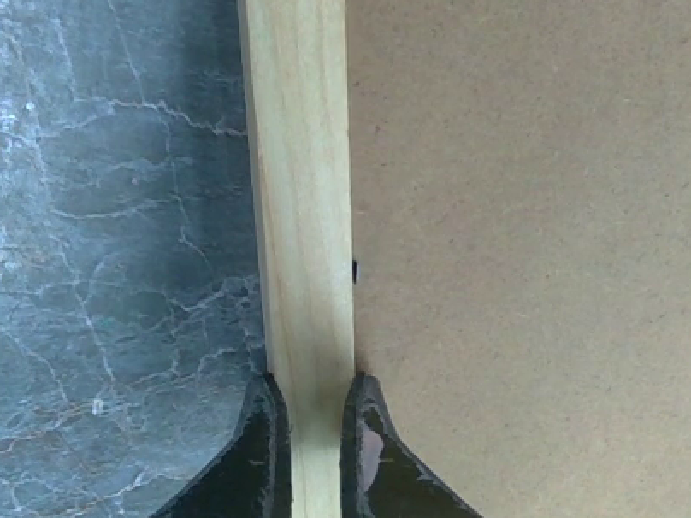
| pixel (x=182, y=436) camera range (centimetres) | 15.4 |
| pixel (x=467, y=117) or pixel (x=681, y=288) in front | pixel (x=467, y=117) |
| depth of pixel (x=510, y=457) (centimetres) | 16.7 |
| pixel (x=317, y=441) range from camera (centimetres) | 10.5 |
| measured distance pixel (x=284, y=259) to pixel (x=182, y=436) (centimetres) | 5.4 |
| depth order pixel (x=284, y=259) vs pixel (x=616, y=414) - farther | pixel (x=616, y=414) |
